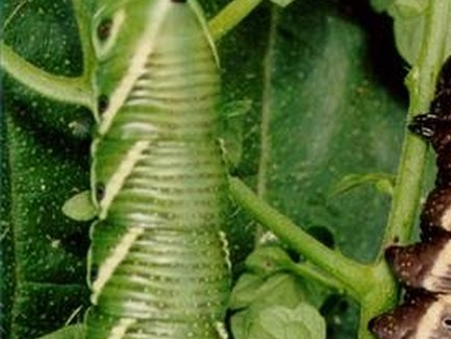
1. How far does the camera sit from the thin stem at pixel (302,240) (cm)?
25.5 cm.
